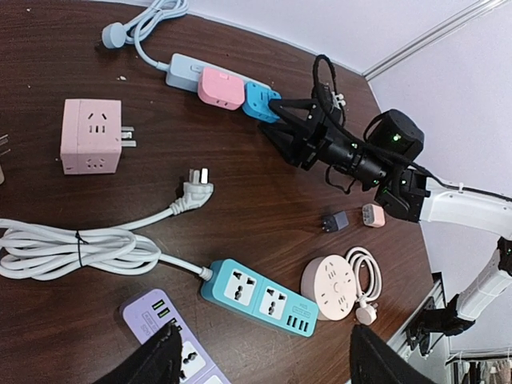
Query: Where would the pink plug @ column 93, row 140 land, bottom or top, once the image is given a quarter-turn clockwise?
Result: Top.
Query: Dragging a cursor across the photo from the right edge to the left edge, which would it pass first, the pink plug or the power strip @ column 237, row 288?
Result: The power strip.
